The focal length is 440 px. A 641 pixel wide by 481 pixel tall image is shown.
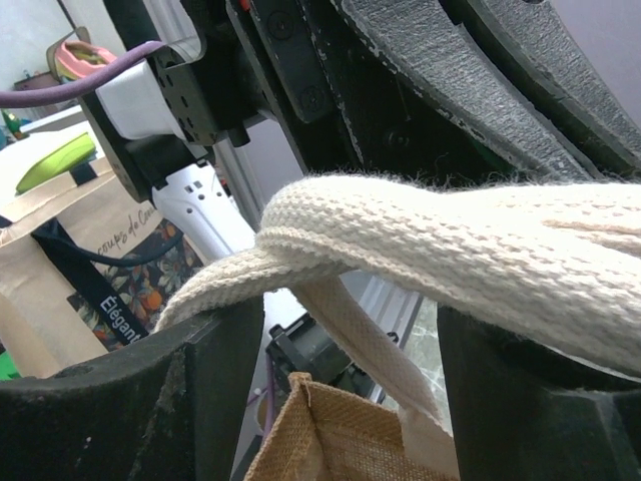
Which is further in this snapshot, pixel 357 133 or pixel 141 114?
pixel 141 114

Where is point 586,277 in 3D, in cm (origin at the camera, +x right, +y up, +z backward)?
(3.8, -0.5, -5.9)

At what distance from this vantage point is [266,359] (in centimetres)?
45.7

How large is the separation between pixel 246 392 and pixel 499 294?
8.9 centimetres

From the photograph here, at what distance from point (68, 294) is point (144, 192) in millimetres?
248

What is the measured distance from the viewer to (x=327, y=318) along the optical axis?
0.377 ft

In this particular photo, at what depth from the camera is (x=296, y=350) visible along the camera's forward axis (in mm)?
409

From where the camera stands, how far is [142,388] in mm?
72

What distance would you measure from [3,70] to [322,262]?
107.53 inches

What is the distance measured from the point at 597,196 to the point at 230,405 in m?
0.10

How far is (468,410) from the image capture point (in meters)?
0.10

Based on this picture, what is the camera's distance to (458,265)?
67 mm

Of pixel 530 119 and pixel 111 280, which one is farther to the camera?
pixel 111 280

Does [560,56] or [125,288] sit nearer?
[560,56]

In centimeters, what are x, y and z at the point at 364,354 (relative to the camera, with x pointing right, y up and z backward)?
(1.2, -3.1, -11.8)

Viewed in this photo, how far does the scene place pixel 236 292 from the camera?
0.11 metres

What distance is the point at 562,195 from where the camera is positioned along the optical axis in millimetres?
70
